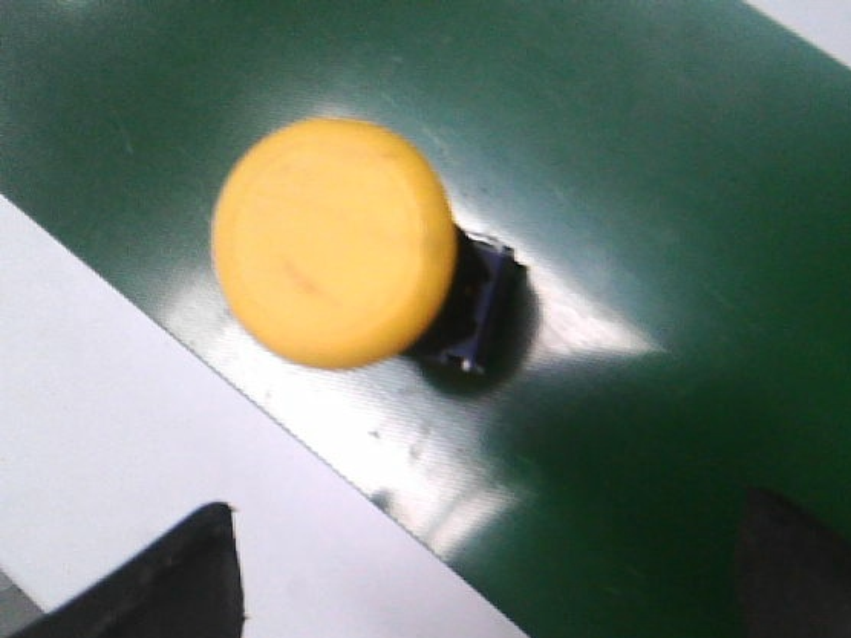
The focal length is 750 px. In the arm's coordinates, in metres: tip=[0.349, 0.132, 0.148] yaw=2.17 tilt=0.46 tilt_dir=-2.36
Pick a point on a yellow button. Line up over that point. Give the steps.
Yellow button: pixel (334, 233)
Where the gripper would land: (526, 507)
Gap right in the picture ≈ -0.021 m
Gap up in the picture ≈ 0.049 m
Picture right, in the arm's axes = (cos(yaw), sin(yaw)) = (cos(2.17), sin(2.17)) = (-0.564, 0.826)
Picture up, in the arm's axes = (-sin(yaw), cos(yaw)) = (-0.826, -0.564)
Move = gap right * picture right + gap up * picture up = -0.021 * (-0.564, 0.826) + 0.049 * (-0.826, -0.564) = (-0.029, -0.045) m
Target = tip + move = (0.349, 0.132) + (-0.029, -0.045) = (0.320, 0.087) m
Length of the move = sqrt((-0.029)^2 + (-0.045)^2) = 0.054 m
Already lined up (within 0.02 m)? 0.054 >= 0.02, so no
